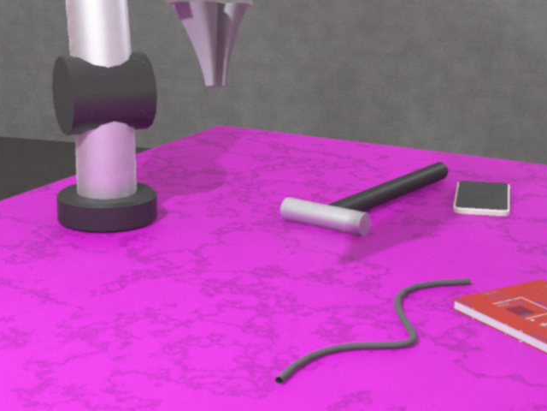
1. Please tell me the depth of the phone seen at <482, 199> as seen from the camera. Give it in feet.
Roughly 4.9 feet.
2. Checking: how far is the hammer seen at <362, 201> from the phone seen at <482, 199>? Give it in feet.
approx 0.5 feet
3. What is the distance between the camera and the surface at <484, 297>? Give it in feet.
It's about 3.7 feet away.
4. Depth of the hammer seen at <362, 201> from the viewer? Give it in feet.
Estimated at 4.7 feet.
